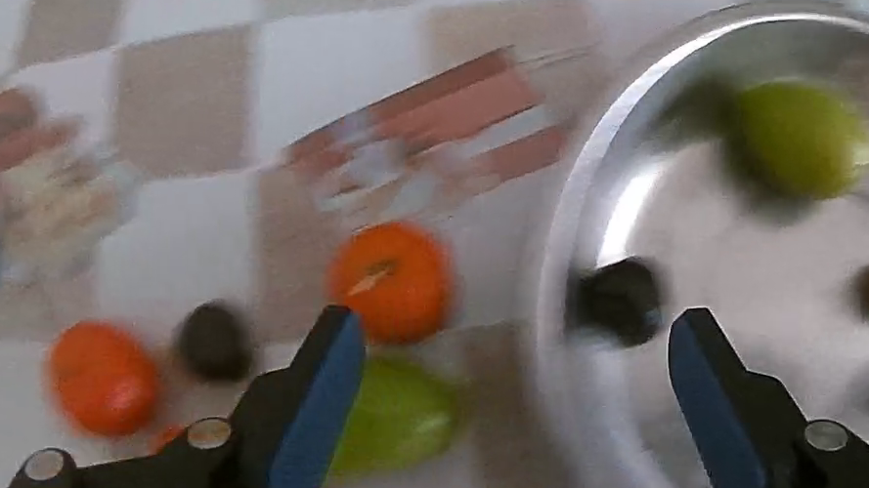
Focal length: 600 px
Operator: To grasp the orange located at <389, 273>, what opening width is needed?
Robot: 0.036m
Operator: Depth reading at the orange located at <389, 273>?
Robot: 0.166m
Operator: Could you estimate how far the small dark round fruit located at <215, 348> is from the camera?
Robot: 0.165m
